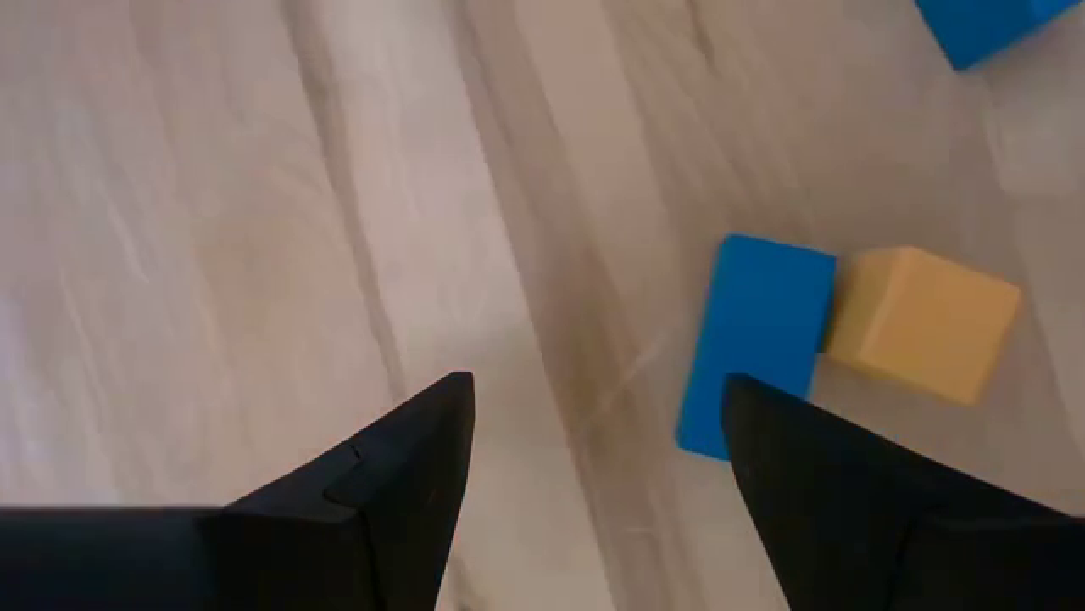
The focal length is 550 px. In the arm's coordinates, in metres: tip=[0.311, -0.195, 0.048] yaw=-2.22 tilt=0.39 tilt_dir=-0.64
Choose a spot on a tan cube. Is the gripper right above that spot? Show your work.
Tan cube: at (924, 321)
Spot straight below the gripper: (583, 383)
Error right in the image ≈ 0.079 m
Error up in the image ≈ 0.017 m
Image right, in the arm's axes = (cos(yaw), sin(yaw)) = (cos(-2.22), sin(-2.22)) = (-0.605, -0.797)
Image up, in the arm's axes = (-sin(yaw), cos(yaw)) = (0.797, -0.605)
Move = error right × image right + error up × image up = 0.079 × (-0.605, -0.797) + 0.017 × (0.797, -0.605) = (-0.034, -0.073) m
Goal = tip + move = (0.311, -0.195) + (-0.034, -0.073) = (0.277, -0.268) m
Length of the move = √((-0.034)² + (-0.073)²) = 0.081 m
Lined up (within 0.02 m)? 0.081 ≥ 0.02, so no
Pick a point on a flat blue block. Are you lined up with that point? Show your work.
Flat blue block: at (753, 345)
Spot straight below the gripper: (583, 383)
Error right in the image ≈ 0.044 m
Error up in the image ≈ 0.011 m
Image right, in the arm's axes = (cos(yaw), sin(yaw)) = (cos(-2.22), sin(-2.22)) = (-0.605, -0.797)
Image up, in the arm's axes = (-sin(yaw), cos(yaw)) = (0.797, -0.605)
Move = error right × image right + error up × image up = 0.044 × (-0.605, -0.797) + 0.011 × (0.797, -0.605) = (-0.018, -0.042) m
Goal = tip + move = (0.311, -0.195) + (-0.018, -0.042) = (0.293, -0.237) m
Length of the move = √((-0.018)² + (-0.042)²) = 0.046 m
Lined up (within 0.02 m)? 0.046 ≥ 0.02, so no
